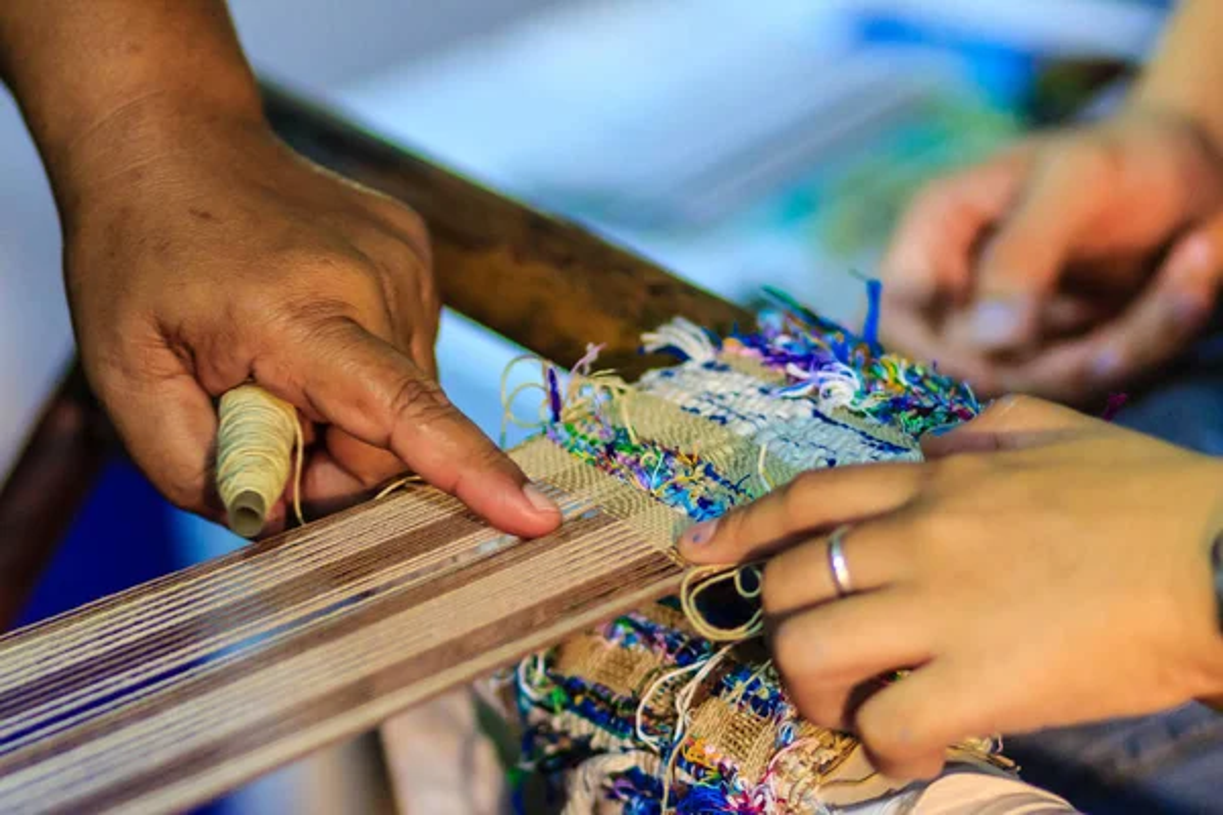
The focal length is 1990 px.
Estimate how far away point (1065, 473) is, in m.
0.50
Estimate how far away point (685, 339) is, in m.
0.65
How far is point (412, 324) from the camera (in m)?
0.66
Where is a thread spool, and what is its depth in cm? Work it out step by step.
Pixel: (253, 455)
Opposite edges: (245, 536), (257, 386)
Size in the image = √((257 − 245)² + (536 − 386)²) = 150 px
Real size ≈ 4.4 cm
Depth = focal length × real size ÷ size in the image = 1990 × 4.4 ÷ 150 = 58.4 cm
